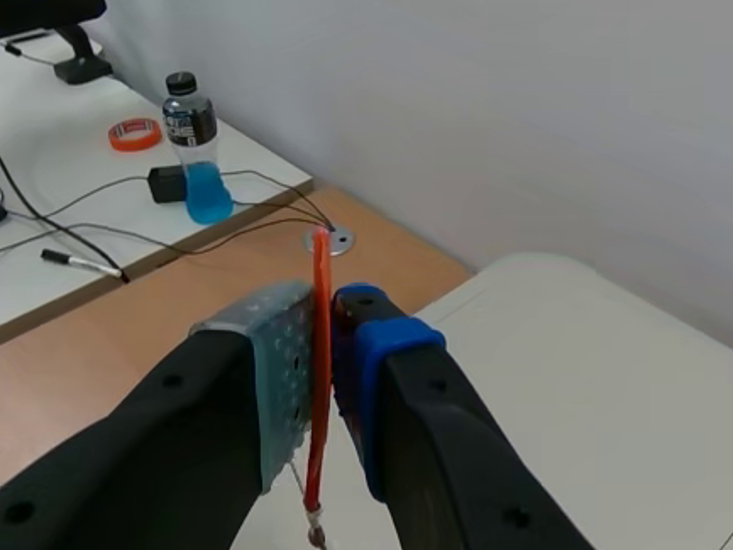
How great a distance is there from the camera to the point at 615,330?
52.2cm

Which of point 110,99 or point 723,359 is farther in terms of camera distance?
point 110,99

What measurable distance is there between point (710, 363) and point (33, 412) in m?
0.70

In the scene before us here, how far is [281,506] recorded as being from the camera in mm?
420

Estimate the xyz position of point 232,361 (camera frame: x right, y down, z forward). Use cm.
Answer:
(-1.9, 1.2, 9.4)

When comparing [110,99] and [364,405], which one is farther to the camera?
[110,99]

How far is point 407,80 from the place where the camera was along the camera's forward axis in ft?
2.75

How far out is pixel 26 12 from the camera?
1161mm

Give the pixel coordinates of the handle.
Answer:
(320, 400)

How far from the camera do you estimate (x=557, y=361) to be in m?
0.50

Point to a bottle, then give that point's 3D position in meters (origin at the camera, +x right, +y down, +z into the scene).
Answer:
(195, 144), at (-0.237, -0.181, 0.933)

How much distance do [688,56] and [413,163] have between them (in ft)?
1.33

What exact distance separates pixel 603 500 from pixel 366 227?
63.8 cm

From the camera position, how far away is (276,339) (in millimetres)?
108

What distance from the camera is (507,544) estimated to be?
2.40 inches

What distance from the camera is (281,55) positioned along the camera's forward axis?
1019 mm

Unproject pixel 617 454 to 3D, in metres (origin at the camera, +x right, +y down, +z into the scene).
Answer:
(0.169, 0.121, 0.438)

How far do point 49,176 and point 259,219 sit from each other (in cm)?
38.1

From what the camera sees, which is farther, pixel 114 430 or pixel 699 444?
pixel 699 444
